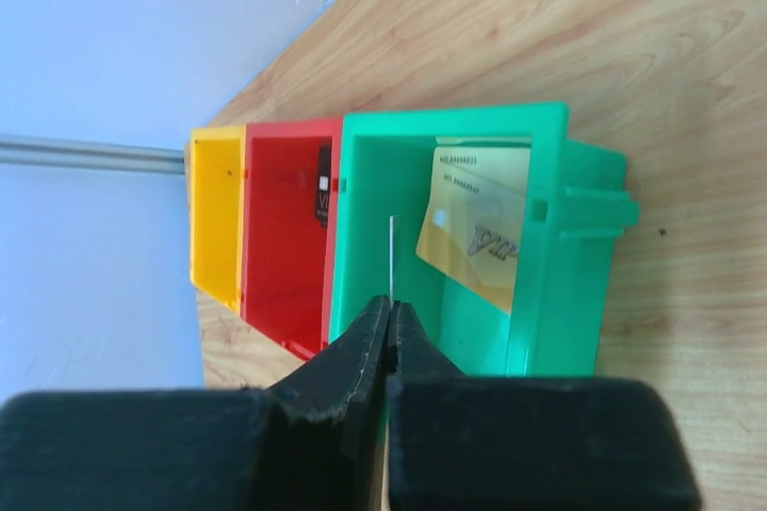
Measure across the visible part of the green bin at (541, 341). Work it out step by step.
True span: about 13.0 cm
Opposite edges: (337, 228), (613, 244)
Apparent span = sqrt((613 - 337)^2 + (244 - 228)^2) = 276 px
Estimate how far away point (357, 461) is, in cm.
6.1
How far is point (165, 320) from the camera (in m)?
0.67
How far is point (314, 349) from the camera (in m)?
0.34
